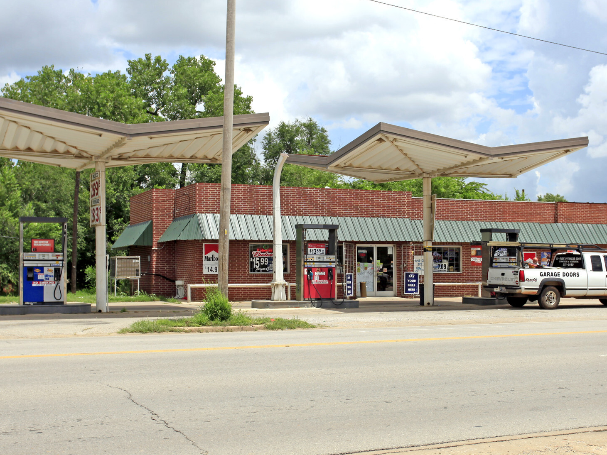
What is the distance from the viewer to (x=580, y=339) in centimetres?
1368

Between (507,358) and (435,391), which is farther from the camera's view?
(507,358)

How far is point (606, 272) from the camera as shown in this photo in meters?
23.1

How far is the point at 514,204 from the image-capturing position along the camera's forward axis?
31.6m

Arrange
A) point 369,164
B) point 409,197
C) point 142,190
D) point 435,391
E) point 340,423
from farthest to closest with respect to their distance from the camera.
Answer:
point 142,190 → point 409,197 → point 369,164 → point 435,391 → point 340,423

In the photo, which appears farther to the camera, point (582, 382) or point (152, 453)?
point (582, 382)

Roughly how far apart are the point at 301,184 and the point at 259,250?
103 ft

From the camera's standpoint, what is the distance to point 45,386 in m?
8.53

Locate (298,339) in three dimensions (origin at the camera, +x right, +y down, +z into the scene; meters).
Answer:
(-0.11, 2.31, 13.92)

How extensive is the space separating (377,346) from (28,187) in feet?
122

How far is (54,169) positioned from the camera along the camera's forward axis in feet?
150

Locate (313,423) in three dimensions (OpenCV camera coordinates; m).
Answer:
(0.10, 1.99, 6.86)

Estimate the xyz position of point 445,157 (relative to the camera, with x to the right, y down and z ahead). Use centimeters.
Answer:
(478, -235, 2260)

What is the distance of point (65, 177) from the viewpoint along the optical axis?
4418cm

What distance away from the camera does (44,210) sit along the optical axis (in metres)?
42.6

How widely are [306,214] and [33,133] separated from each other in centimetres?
1215

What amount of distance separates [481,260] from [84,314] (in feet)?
53.1

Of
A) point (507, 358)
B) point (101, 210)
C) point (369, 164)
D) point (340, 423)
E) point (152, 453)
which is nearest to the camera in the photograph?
point (152, 453)

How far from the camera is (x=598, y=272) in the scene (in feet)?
75.4

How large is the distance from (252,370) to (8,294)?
27893 millimetres

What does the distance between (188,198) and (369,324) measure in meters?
11.7

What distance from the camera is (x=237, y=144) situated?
20.8 metres
